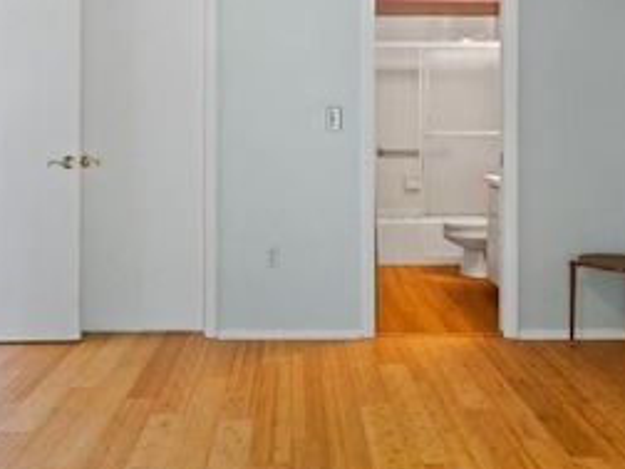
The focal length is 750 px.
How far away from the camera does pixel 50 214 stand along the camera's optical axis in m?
3.83

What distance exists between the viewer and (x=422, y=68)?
624 centimetres

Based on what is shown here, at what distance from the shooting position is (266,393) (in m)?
3.31

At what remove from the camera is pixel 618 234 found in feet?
13.3

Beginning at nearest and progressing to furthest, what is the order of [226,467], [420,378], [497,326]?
[226,467] < [420,378] < [497,326]

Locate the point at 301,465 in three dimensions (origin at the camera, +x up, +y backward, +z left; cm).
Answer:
(-75, -266, 4)

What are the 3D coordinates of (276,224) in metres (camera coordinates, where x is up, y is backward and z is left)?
(0.07, -3.99, 0.19)

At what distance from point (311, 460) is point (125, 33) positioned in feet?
7.91

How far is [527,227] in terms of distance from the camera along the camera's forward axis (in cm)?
401

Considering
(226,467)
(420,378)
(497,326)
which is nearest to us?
(226,467)

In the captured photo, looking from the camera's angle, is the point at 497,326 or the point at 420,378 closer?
the point at 420,378

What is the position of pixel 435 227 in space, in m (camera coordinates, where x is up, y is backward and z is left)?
(0.09, -6.19, -1.00)

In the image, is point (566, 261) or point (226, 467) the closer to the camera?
point (226, 467)

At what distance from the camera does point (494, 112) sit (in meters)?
6.39

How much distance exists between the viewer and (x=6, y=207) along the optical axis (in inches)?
150

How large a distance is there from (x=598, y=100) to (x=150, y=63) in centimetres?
241

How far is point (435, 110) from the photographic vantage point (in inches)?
249

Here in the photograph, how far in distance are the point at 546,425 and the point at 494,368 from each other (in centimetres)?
66

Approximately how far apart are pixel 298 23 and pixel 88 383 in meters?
2.03

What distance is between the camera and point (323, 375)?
3.52m

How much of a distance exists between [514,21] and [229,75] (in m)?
1.54

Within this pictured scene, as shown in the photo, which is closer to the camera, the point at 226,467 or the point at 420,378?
the point at 226,467

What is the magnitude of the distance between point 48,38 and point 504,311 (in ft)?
9.11
